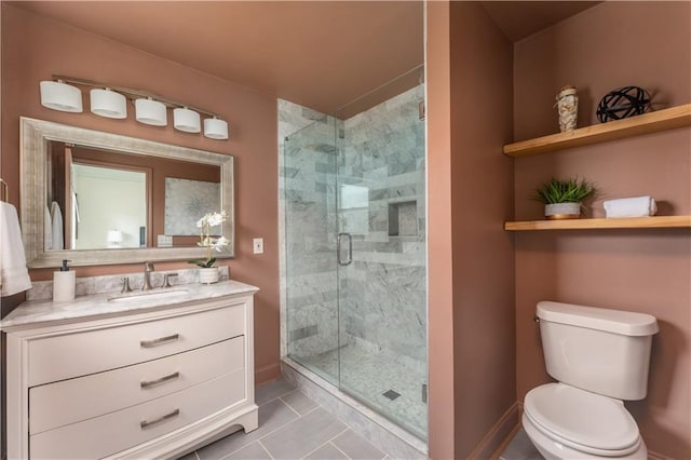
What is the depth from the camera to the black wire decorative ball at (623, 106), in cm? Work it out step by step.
Edge pixels: (595, 111), (651, 97)
Actual span across the view: about 27.5 cm
Span in the image = sqrt((651 - 595)^2 + (111 - 97)^2) = 58 px
Focal length: about 280 px
Distance from the camera = focal length * actual span / span in the image = 280 * 27.5 / 58 = 132.8 cm
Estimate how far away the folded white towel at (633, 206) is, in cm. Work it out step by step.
Edge pixels: (603, 210), (656, 205)
Actual span across the view: about 24.5 cm
Span in the image = sqrt((656 - 603)^2 + (210 - 205)^2) = 53 px
Distance from the camera = focal length * actual span / span in the image = 280 * 24.5 / 53 = 129.4 cm
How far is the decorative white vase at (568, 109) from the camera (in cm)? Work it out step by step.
Edge pixels: (563, 87), (572, 130)
Actual span across the view: about 23.0 cm
Span in the image = sqrt((572 - 563)^2 + (130 - 87)^2) = 44 px
Distance from the camera = focal length * actual span / span in the image = 280 * 23.0 / 44 = 146.4 cm
